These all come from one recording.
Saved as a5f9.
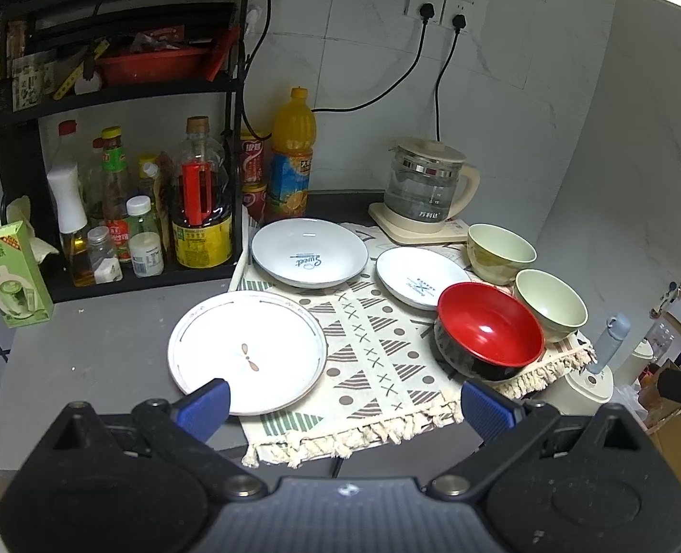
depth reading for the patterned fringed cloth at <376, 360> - 48.5 centimeters
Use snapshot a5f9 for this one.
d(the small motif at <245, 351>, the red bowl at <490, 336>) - 37.1 centimeters
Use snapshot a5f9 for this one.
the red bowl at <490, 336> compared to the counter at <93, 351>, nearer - the counter
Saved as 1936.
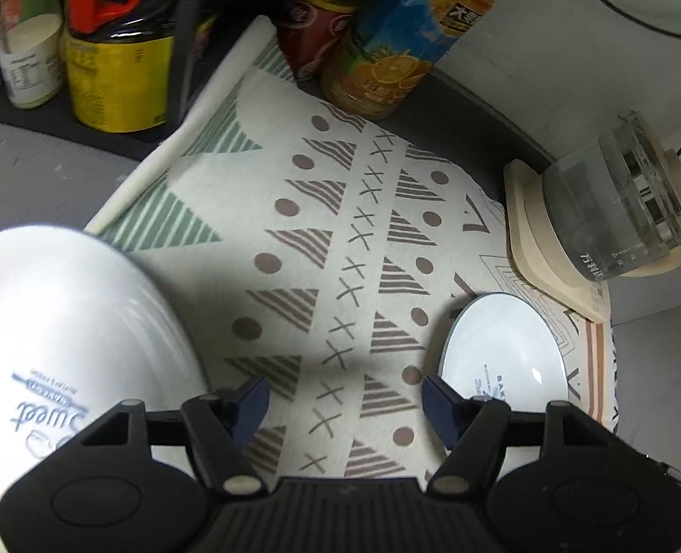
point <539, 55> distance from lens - 28.4 centimeters
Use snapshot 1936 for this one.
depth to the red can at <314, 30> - 25.0 centimeters
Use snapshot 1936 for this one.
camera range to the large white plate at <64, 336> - 15.8 centimeters
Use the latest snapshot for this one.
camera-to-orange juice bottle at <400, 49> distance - 23.8 centimeters
